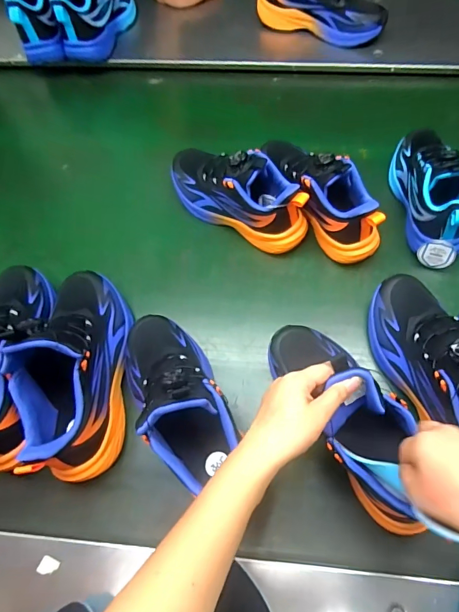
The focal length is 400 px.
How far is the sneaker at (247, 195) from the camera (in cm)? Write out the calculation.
Edges: (173, 159), (308, 228)
Physical span parallel to the image plane ≈ 22.1 cm
Span in the image = sqrt((308 - 173)^2 + (228 - 159)^2) = 152 px
Distance from the camera = focal length * physical span / span in the image = 400 * 22.1 / 152 = 58.2 cm
